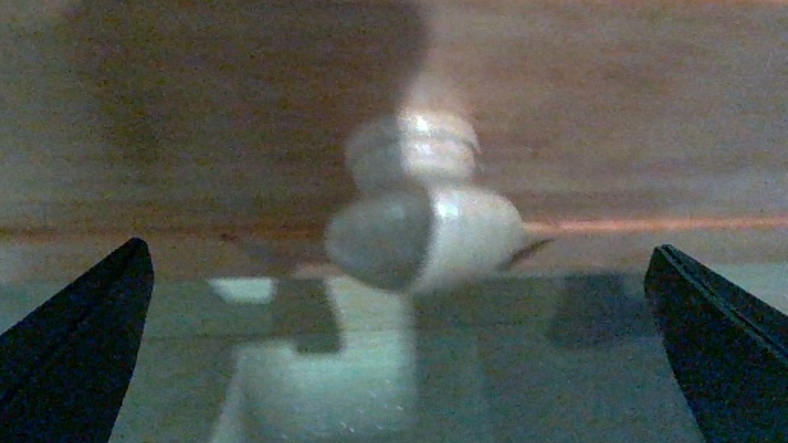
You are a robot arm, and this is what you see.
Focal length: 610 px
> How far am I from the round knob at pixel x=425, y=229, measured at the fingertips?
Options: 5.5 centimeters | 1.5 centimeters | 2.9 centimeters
2.9 centimeters
